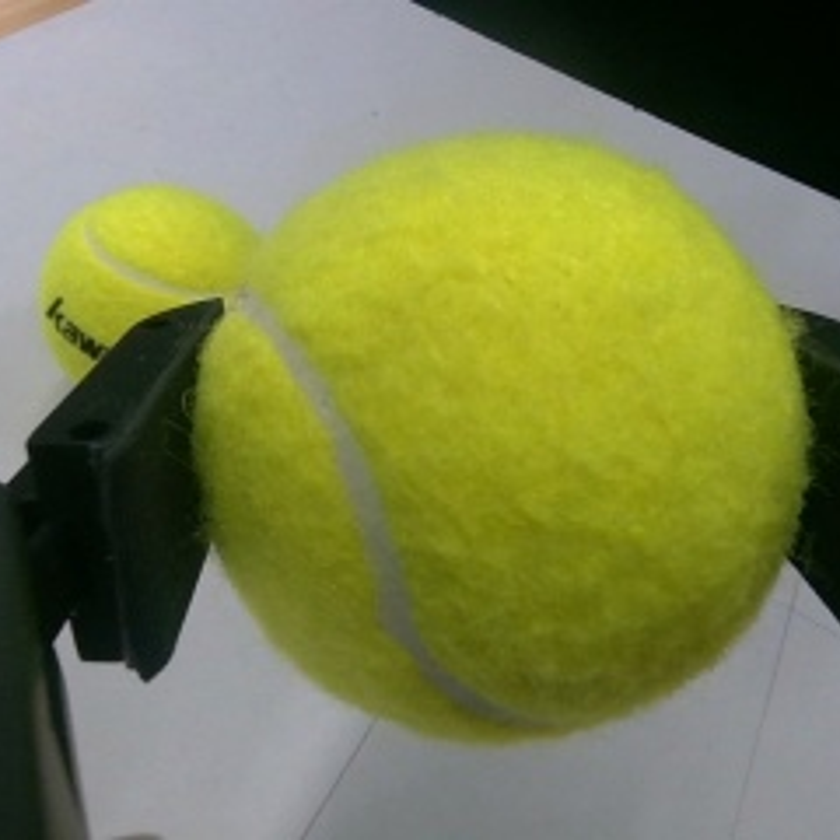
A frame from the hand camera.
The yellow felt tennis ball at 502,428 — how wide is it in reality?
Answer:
68 millimeters, roughly.
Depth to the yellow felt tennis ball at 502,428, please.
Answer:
72 millimeters.
